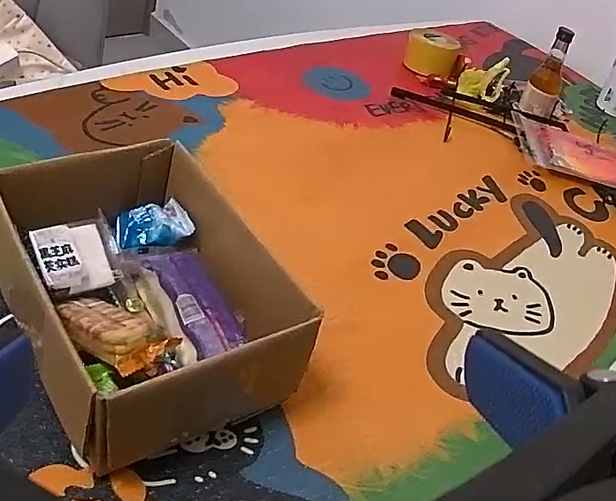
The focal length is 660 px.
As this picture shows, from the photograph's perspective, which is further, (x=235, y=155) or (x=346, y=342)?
(x=235, y=155)

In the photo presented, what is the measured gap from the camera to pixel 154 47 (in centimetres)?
234.8

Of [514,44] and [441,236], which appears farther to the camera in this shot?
[514,44]

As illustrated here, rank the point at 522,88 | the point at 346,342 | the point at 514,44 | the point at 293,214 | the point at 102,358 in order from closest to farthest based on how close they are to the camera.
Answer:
the point at 102,358
the point at 346,342
the point at 293,214
the point at 522,88
the point at 514,44

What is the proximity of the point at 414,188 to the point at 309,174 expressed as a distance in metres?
0.123

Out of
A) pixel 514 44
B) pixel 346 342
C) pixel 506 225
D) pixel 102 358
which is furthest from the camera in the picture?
pixel 514 44

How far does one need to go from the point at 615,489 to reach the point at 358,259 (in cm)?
55.3

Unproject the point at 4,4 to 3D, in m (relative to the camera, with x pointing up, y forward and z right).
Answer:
(0.456, 1.086, -0.569)

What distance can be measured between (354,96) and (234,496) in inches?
23.00

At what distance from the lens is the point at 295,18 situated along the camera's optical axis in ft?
5.846

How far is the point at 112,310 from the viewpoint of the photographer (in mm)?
440

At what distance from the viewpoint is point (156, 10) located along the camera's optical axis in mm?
2375

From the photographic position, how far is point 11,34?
110.5 centimetres

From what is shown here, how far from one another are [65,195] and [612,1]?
1.054 meters

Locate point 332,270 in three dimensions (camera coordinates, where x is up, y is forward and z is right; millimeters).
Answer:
(-18, 599, 22)

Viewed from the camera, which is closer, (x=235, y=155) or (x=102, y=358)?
(x=102, y=358)

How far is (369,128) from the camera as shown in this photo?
806mm

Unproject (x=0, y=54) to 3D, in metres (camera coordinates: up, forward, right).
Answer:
(0.349, 1.067, -0.557)

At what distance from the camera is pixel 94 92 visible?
727 mm

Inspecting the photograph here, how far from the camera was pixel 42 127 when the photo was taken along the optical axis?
656 mm

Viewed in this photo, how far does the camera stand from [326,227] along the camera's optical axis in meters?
0.641

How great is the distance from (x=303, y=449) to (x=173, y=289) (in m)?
0.145

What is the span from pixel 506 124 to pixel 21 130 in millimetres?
629
